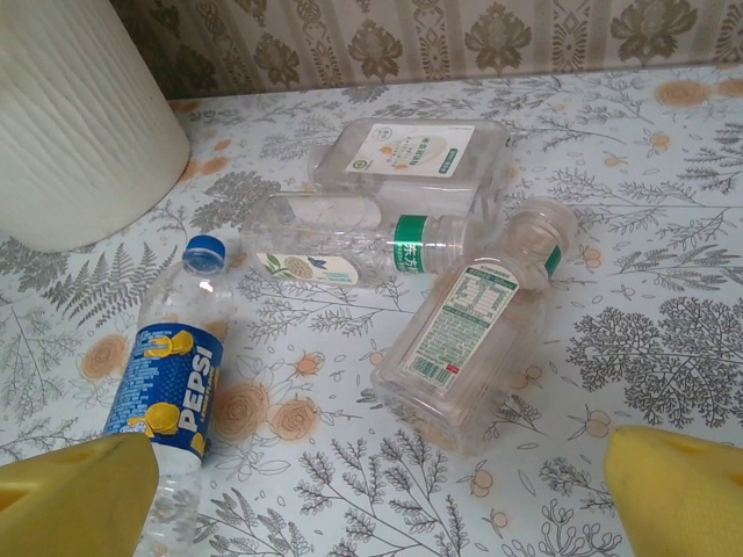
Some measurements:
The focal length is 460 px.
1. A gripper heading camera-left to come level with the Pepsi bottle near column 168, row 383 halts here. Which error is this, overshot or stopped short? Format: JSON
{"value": "stopped short"}
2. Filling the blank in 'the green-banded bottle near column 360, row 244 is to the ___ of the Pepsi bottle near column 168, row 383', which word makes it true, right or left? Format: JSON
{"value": "right"}
